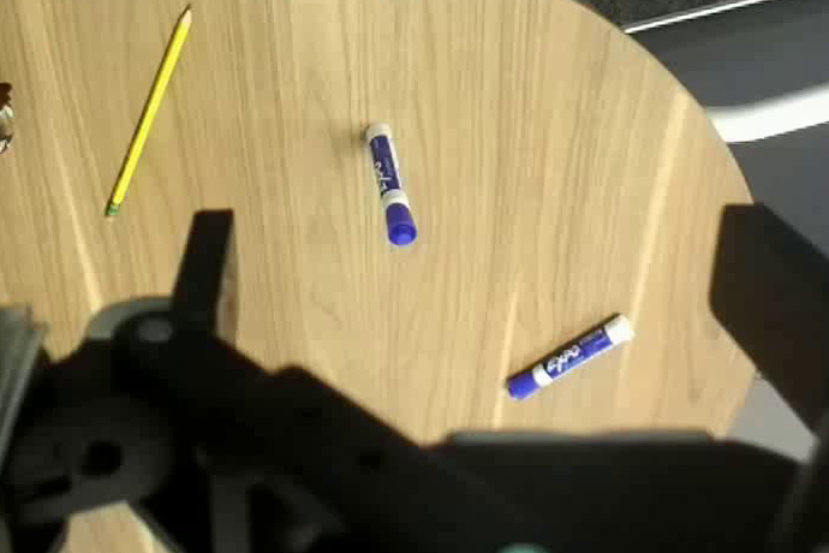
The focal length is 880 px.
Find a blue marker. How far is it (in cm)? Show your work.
Position in the image: (559, 362)
Edges: (508, 393), (630, 323)
Span in the image = sqrt((630 - 508)^2 + (393 - 323)^2) = 141 px
Physical span: about 12.4 cm
Distance from the camera = focal length * physical span / span in the image = 880 * 12.4 / 141 = 77.4 cm
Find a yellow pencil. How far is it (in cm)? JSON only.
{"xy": [185, 19], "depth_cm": 58.6}
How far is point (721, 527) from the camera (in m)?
0.08
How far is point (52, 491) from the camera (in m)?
0.11
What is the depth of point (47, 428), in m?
0.11
